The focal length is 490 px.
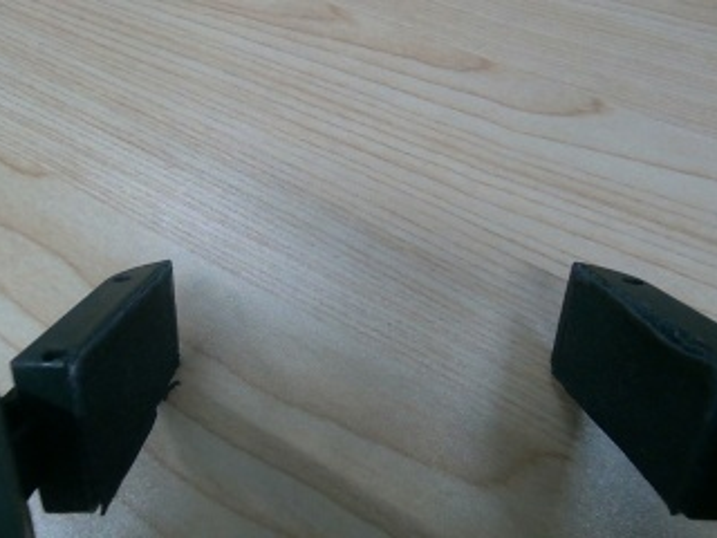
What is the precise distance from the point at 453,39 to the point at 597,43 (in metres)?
0.043

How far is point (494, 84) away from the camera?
143 mm

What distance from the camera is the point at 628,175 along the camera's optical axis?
13.0cm

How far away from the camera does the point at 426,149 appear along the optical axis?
131 millimetres

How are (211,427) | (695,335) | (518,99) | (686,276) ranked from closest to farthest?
(695,335) < (211,427) < (686,276) < (518,99)

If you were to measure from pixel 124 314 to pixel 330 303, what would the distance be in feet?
0.163

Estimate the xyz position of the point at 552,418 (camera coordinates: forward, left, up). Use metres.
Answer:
(0.101, -0.038, -0.030)

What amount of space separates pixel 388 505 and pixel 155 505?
43 millimetres

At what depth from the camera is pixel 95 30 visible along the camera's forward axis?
146 millimetres

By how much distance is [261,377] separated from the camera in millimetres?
100

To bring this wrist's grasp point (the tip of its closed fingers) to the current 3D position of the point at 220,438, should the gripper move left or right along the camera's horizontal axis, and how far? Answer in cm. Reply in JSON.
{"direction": "left", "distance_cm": 2.6}

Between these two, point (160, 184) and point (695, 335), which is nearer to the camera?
point (695, 335)

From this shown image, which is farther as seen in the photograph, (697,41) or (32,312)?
(697,41)

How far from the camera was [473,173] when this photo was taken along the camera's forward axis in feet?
0.419

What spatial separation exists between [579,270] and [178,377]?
0.079 m

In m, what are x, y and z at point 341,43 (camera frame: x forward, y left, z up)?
(0.148, 0.005, 0.069)

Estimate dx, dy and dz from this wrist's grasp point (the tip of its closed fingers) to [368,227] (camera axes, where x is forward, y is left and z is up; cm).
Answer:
(0.6, -0.3, 1.6)

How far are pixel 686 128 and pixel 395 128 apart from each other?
0.259 ft

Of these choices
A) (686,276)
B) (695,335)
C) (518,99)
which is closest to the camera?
(695,335)

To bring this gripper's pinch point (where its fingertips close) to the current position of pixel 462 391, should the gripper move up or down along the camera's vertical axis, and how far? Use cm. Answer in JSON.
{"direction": "down", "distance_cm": 1.9}

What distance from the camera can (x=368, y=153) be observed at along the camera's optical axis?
0.423 ft

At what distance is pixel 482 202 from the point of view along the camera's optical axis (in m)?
0.124

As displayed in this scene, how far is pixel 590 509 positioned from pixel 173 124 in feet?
0.430

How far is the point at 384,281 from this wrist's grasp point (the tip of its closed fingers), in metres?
0.007

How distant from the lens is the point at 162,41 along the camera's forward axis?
0.145 m

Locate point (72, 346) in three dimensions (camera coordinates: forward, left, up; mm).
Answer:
(58, 36, -10)

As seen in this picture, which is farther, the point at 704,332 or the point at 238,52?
the point at 238,52
